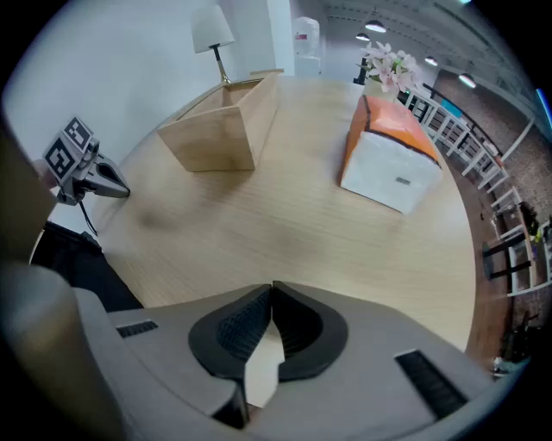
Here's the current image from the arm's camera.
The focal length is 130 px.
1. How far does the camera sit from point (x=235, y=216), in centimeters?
Approximately 14.0 cm.
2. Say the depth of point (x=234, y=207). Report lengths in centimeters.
Approximately 14.6 cm.
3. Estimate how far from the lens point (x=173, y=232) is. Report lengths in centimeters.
Approximately 14.3 cm.
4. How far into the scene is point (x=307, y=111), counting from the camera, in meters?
Approximately 0.232 m.
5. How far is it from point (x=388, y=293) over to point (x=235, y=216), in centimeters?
Approximately 17.1 cm.
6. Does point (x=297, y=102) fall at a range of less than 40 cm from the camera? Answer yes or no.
Yes.
